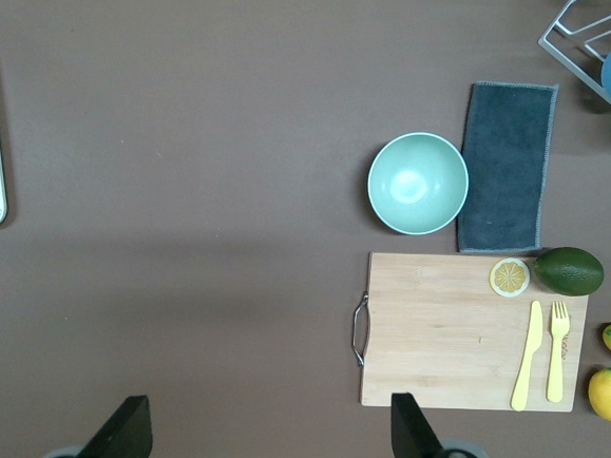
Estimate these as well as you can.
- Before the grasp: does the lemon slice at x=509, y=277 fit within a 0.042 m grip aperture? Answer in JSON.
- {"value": false}
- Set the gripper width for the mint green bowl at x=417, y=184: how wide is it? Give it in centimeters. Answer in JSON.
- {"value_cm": 13.4}
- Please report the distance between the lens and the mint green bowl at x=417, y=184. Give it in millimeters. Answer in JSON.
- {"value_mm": 576}
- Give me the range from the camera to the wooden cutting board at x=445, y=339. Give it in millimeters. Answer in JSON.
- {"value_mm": 609}
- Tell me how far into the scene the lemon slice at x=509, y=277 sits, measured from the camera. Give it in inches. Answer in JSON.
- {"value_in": 23.4}
